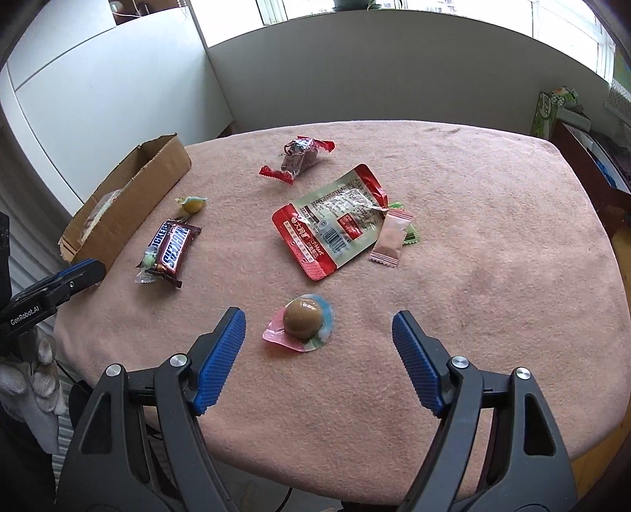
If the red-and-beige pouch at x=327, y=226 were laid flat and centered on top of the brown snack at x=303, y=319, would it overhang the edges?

yes

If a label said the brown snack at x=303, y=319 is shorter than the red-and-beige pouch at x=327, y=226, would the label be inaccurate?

no

